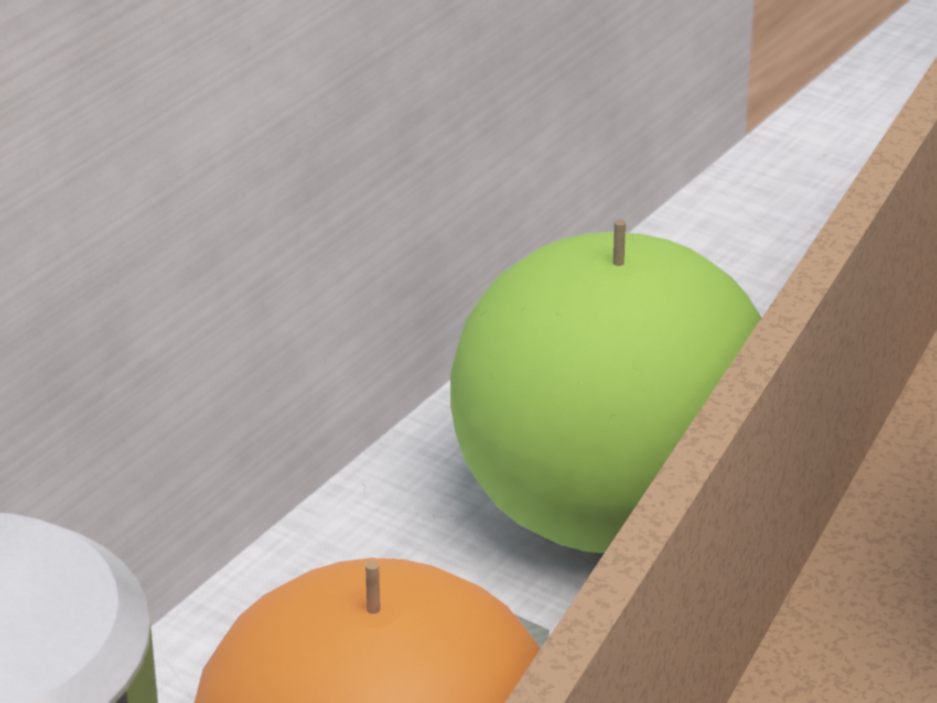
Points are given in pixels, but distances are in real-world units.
Point 72,136 and point 151,581 sit about 18.7cm from each other.
Point 313,600 and point 39,510 differ in depth, and the closer of them is point 313,600.
Of point 173,595 and point 794,441, the camera is closer to point 794,441.
